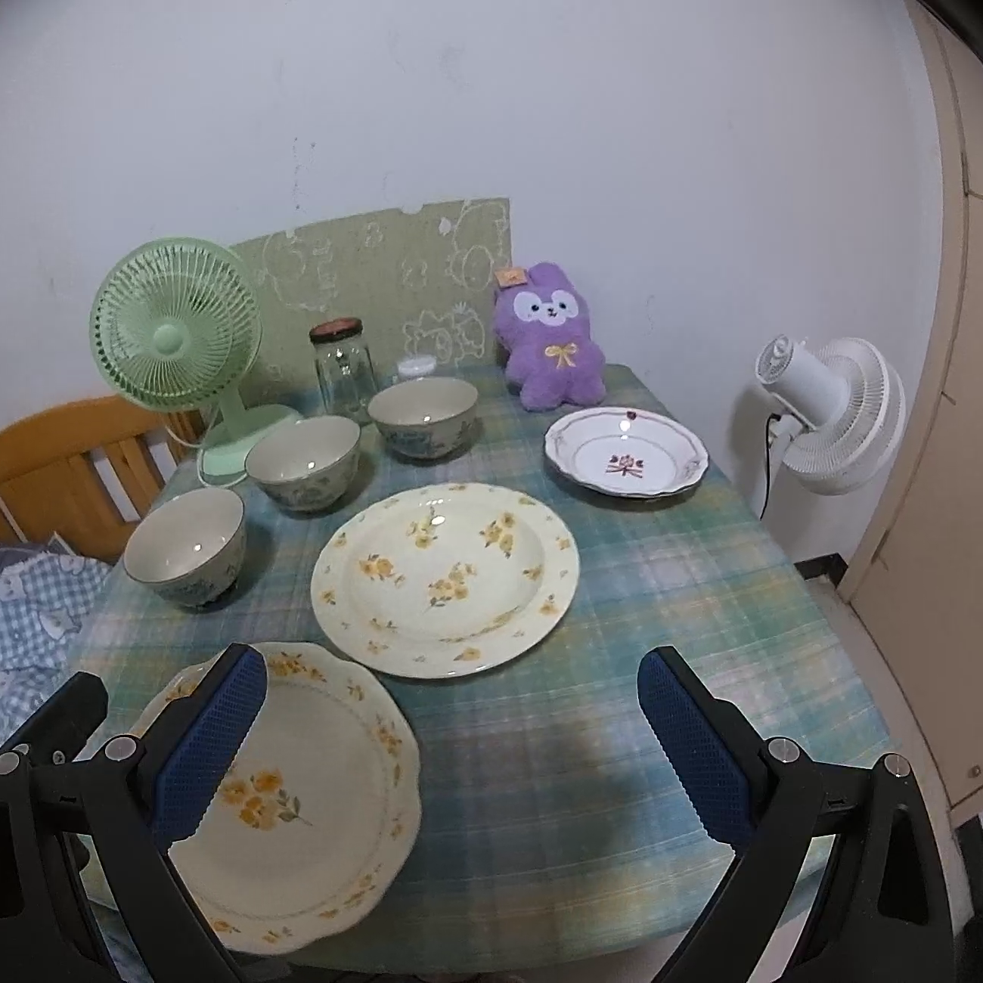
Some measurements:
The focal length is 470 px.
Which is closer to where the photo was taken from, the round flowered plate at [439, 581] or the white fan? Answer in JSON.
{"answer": "round flowered plate"}
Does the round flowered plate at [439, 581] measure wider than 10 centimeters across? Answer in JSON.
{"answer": true}
